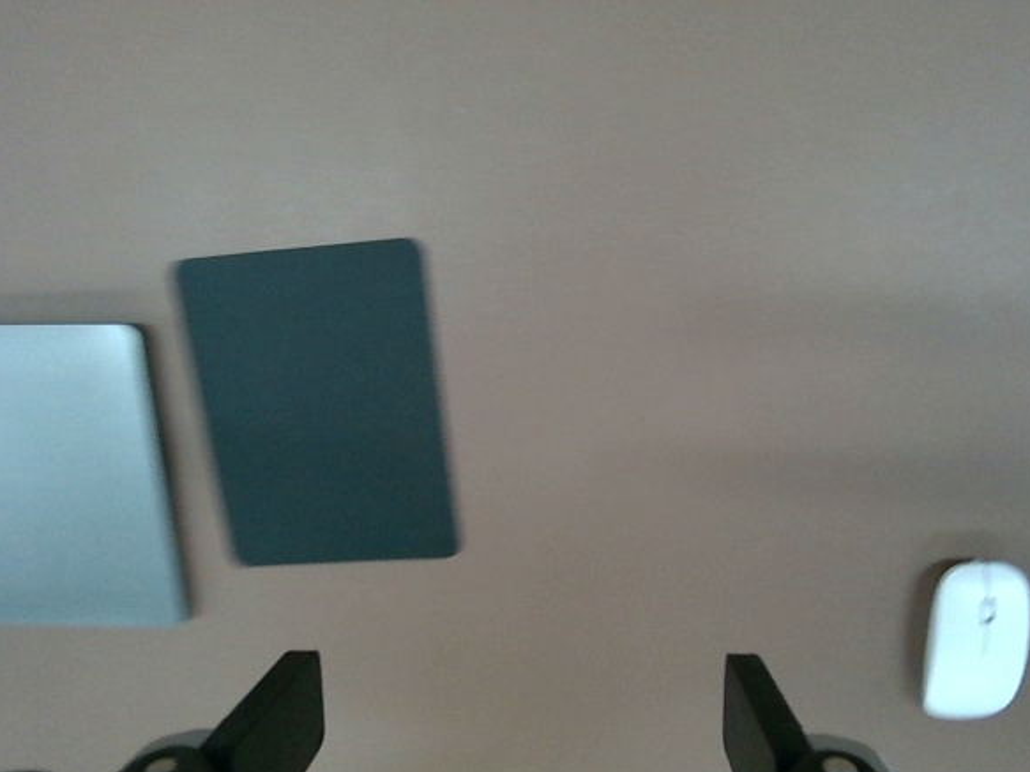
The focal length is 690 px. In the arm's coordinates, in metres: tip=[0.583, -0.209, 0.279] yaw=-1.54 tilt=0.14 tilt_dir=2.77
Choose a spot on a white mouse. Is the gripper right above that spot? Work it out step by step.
White mouse: at (977, 645)
Going straight down, the gripper lands at: (572, 436)
Error right in the picture ~ 0.255 m
Error up in the picture ~ -0.132 m
Picture right, in the arm's axes = (cos(yaw), sin(yaw)) = (cos(-1.54), sin(-1.54)) = (0.031, -1.000)
Picture up, in the arm's axes = (-sin(yaw), cos(yaw)) = (1.000, 0.031)
Move = error right * picture right + error up * picture up = 0.255 * (0.031, -1.000) + (-0.132) * (1.000, 0.031) = (-0.124, -0.259) m
New position = tip + move = (0.583, -0.209) + (-0.124, -0.259) = (0.459, -0.468) m
Distance to move = sqrt((-0.124)**2 + (-0.259)**2) = 0.287 m
Lined up (within 0.02 m)? 0.287 >= 0.02, so no
